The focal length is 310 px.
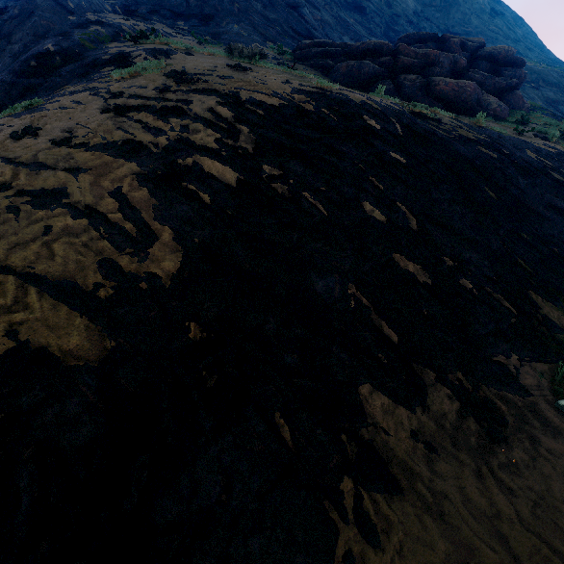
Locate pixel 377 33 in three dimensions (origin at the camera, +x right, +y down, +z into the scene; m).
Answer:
(10.46, -27.20, 32.87)

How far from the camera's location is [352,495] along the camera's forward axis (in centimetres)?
250

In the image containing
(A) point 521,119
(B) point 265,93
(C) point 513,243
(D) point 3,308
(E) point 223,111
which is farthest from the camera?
(A) point 521,119

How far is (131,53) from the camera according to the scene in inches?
405

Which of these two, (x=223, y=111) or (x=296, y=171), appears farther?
(x=223, y=111)

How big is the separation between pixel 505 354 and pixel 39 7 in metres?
23.1

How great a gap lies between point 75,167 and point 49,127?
1864mm

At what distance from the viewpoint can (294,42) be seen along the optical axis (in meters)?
20.8

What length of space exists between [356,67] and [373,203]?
12094 mm

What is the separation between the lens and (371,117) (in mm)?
7424

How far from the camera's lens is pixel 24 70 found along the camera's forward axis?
11022 millimetres

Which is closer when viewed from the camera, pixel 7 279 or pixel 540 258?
pixel 7 279

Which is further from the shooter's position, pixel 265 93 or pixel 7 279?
pixel 265 93

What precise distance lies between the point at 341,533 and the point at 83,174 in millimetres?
4482

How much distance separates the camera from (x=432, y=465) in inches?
112

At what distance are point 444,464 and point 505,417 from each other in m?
1.14

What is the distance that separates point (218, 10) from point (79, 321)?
26.8 metres

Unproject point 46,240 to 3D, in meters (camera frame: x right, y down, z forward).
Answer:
(-2.16, -0.39, 2.85)

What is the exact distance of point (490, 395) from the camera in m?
3.58

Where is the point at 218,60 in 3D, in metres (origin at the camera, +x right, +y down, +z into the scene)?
(-2.27, -8.00, 10.93)

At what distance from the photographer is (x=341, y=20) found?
28718mm

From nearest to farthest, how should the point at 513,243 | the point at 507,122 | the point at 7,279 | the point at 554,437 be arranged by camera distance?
the point at 7,279 < the point at 554,437 < the point at 513,243 < the point at 507,122

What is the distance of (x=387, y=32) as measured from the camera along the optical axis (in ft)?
112
